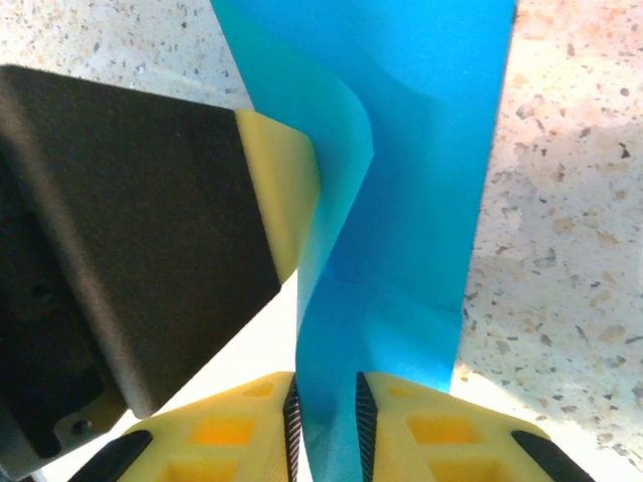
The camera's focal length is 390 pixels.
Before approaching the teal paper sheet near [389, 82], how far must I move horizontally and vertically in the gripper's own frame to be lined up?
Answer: In the end effector's frame, pointing the fingers straight at the teal paper sheet near [389, 82] calls for a shift of 16 millimetres right and 65 millimetres up.
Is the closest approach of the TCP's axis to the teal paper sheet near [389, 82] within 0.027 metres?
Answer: No
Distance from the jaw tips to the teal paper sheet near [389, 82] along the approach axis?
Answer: The approach depth from the fingertips to the teal paper sheet near [389, 82] is about 44 millimetres.
